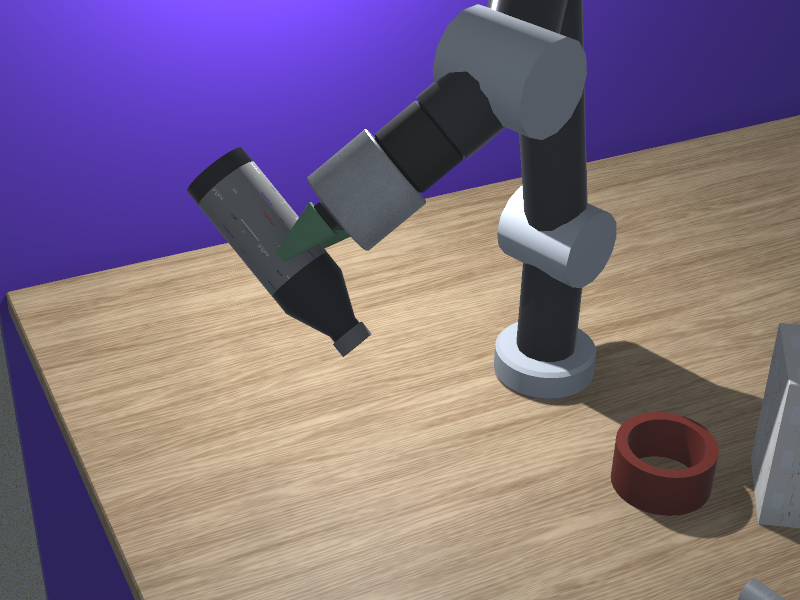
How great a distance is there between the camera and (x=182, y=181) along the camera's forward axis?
165.1cm

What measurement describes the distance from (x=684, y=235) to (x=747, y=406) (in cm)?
34.9

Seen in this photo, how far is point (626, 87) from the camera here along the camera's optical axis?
188.2cm

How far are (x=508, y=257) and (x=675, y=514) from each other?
0.478 meters

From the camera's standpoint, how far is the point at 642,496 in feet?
4.353

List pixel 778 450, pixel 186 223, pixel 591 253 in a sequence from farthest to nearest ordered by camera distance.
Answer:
pixel 186 223, pixel 591 253, pixel 778 450

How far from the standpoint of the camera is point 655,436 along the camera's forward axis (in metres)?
1.388

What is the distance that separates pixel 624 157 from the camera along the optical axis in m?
1.936

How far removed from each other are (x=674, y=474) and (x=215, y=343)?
0.535 meters

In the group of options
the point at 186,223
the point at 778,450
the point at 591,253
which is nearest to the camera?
the point at 778,450

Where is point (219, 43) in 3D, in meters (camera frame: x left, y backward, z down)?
(0.205, -1.579, -0.292)

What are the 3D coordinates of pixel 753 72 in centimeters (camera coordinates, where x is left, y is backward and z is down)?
(-50.2, -197.2, -32.3)

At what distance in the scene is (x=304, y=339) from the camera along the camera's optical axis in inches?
61.34

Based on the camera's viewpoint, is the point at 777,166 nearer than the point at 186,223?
No

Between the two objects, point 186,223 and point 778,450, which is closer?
point 778,450

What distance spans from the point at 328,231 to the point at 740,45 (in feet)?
3.475

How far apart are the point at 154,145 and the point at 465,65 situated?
62.8 centimetres

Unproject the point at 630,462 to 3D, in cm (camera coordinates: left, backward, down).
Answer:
(-21.9, -132.1, 15.4)

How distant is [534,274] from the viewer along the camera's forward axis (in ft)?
4.665

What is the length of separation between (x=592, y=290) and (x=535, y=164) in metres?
0.357

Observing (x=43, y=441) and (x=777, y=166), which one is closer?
(x=43, y=441)

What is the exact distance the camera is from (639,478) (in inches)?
51.91

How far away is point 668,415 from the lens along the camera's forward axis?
1.381 metres
